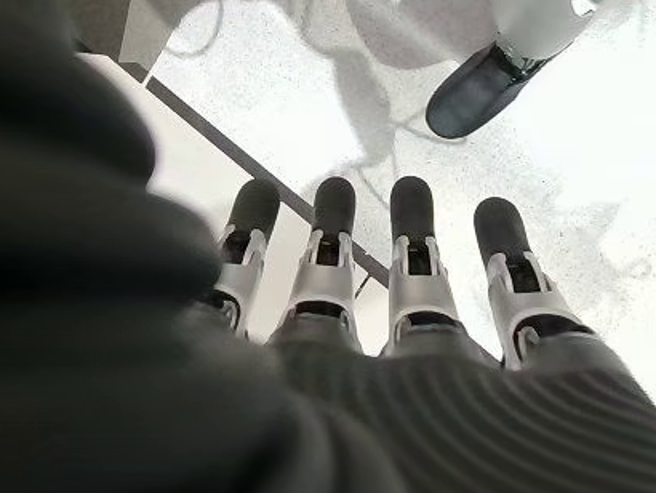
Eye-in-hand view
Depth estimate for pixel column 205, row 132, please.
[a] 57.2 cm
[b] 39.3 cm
a
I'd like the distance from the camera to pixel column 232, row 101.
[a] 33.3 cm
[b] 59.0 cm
b
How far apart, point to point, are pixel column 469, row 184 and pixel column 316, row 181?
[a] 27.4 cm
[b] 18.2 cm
b
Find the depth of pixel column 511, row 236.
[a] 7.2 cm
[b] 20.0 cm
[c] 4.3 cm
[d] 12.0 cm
d
